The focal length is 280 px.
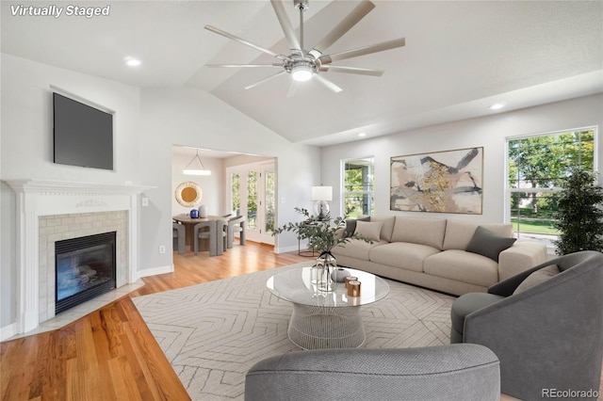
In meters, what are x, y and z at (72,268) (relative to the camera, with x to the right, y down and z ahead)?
(-2.59, 0.77, 3.15)

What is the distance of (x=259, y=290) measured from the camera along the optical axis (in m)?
3.64

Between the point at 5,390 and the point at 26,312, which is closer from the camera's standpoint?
the point at 5,390

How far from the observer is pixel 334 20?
9.67ft

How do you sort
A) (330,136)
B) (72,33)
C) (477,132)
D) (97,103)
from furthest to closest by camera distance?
(330,136)
(477,132)
(97,103)
(72,33)

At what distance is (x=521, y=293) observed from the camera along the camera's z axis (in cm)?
154

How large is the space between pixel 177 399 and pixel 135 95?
3.95 metres

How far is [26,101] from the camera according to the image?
2.66 metres

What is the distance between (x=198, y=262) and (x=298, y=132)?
3.16 m

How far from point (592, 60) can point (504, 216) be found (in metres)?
2.07

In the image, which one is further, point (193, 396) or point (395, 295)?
point (395, 295)

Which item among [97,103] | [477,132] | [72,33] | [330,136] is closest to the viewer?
[72,33]

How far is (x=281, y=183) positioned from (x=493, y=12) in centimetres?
440

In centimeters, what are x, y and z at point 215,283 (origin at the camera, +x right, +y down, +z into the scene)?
(-120, 116, 389)

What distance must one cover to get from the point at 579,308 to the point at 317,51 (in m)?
2.31

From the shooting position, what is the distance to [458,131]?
4.42 meters

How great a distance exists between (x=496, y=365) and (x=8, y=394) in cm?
268

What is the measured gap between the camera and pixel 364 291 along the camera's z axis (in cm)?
243

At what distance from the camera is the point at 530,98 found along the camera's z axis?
11.2 feet

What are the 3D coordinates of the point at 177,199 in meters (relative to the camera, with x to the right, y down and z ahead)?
(-3.55, -0.04, 8.01)

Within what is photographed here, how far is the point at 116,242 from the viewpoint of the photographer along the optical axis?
3.74 m

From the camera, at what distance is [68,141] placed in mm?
3035

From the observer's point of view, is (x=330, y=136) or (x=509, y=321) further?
(x=330, y=136)
